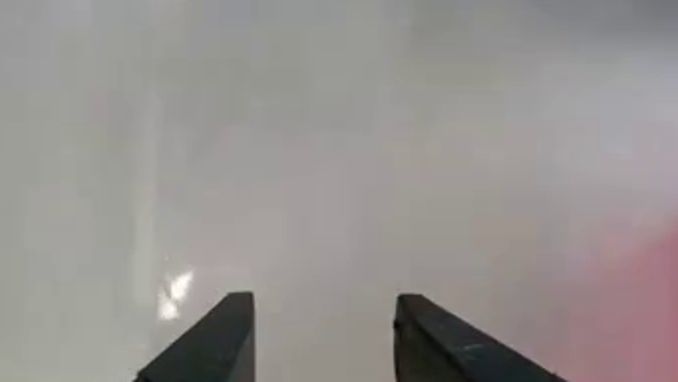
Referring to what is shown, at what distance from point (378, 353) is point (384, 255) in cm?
3.6

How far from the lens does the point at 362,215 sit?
246 millimetres

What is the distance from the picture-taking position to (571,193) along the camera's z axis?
25.6 cm

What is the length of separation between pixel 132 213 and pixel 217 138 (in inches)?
1.69

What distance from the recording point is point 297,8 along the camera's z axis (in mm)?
259

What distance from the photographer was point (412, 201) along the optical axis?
9.82 inches

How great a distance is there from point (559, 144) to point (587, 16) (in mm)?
54

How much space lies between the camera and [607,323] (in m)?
0.249

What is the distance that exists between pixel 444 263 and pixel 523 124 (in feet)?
0.206

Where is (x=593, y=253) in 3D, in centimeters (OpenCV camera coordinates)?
(9.5, 2.4, 25.3)

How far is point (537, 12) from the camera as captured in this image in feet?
0.879

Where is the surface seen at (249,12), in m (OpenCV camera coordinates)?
(-0.036, -0.070, 0.256)

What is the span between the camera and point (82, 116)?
0.794ft

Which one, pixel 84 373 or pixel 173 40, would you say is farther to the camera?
pixel 173 40

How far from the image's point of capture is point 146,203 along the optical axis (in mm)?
239

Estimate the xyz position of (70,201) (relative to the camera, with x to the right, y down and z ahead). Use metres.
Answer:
(-0.101, 0.004, 0.236)

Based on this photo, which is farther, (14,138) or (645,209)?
(645,209)

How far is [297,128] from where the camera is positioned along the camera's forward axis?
25.0 cm

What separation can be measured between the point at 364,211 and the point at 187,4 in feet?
0.350

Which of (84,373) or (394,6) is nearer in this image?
(84,373)

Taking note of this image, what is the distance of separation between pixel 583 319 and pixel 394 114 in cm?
10.4
